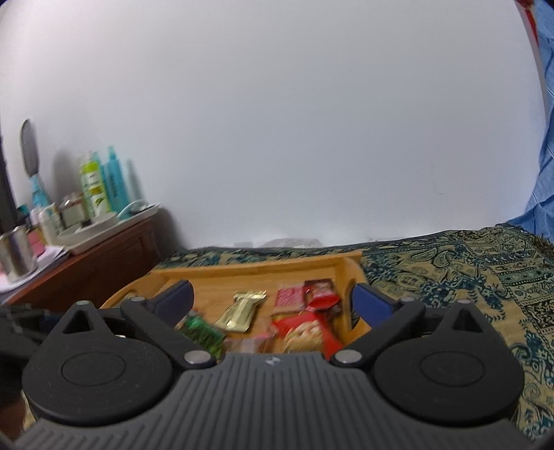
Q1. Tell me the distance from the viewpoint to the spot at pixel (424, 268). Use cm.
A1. Roughly 32 centimetres from the viewpoint.

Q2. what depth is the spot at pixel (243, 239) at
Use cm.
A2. Estimated at 63 centimetres.

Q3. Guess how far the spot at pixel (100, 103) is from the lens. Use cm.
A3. About 62 centimetres.

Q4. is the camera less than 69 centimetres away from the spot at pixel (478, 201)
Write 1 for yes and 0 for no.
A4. 1

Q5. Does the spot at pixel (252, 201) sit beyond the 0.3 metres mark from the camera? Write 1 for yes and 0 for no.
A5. 1

